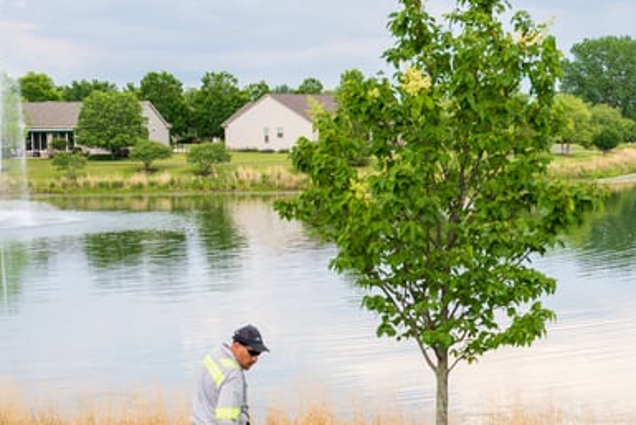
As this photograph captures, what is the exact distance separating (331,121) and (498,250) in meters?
1.79

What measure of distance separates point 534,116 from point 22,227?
2192 inches

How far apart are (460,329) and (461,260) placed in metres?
0.64

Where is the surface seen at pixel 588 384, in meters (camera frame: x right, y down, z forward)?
(5.89, 3.74, 24.21)

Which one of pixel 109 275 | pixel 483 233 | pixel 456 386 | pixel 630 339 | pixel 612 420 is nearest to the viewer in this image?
pixel 483 233

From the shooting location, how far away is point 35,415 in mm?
21141

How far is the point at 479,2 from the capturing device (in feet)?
31.0

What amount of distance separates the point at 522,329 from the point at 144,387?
16874 millimetres

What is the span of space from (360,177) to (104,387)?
16.9m

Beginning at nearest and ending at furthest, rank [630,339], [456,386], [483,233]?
[483,233] → [456,386] → [630,339]

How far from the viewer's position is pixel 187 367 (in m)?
26.9

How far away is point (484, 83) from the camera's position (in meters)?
9.23

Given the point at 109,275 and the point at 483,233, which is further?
the point at 109,275

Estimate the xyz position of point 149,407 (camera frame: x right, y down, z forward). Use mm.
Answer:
(-3205, 3723, 21889)

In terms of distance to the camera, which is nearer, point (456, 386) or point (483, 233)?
point (483, 233)

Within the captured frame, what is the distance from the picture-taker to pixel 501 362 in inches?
1058

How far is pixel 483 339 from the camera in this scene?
30.8ft

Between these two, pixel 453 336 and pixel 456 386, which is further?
pixel 456 386

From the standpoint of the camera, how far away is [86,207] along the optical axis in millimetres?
74315

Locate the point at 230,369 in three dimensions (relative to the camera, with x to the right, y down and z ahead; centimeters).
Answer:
(-75, 135, 982)

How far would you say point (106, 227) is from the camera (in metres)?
60.6

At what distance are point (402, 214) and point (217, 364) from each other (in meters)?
2.14

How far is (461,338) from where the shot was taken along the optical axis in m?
9.49
